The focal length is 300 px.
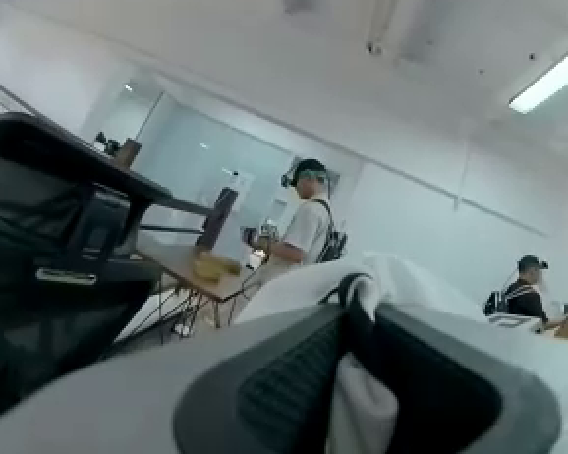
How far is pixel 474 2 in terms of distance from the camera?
1.657 metres

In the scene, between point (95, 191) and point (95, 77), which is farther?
point (95, 77)

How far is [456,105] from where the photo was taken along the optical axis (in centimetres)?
274.3

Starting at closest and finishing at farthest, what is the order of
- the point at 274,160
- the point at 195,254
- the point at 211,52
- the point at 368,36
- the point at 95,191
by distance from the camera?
the point at 95,191 → the point at 195,254 → the point at 368,36 → the point at 211,52 → the point at 274,160

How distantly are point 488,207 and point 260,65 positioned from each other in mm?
3022

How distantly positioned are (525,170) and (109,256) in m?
3.680

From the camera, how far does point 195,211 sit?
246.0 centimetres

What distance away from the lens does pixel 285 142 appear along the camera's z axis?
463.2cm

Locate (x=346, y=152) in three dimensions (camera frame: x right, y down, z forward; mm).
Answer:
(647, -774, 2988)

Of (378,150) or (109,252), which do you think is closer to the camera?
(109,252)

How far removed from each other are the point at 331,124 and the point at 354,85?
0.549 m

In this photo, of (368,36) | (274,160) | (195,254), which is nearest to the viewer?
(195,254)

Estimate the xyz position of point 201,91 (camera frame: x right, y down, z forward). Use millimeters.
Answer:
(-1025, -1540, 3278)

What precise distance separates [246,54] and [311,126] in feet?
4.027

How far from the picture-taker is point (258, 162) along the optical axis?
4.820 m

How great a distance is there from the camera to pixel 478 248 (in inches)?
106.24

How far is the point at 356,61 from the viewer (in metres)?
2.941

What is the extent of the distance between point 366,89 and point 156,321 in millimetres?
2986

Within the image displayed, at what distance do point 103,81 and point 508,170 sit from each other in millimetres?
5215

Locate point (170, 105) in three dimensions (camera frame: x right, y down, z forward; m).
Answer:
(-2.135, -2.095, 5.066)

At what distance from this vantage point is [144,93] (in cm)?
492.4

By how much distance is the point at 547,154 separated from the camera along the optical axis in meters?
2.516

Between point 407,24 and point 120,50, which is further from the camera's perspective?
point 120,50
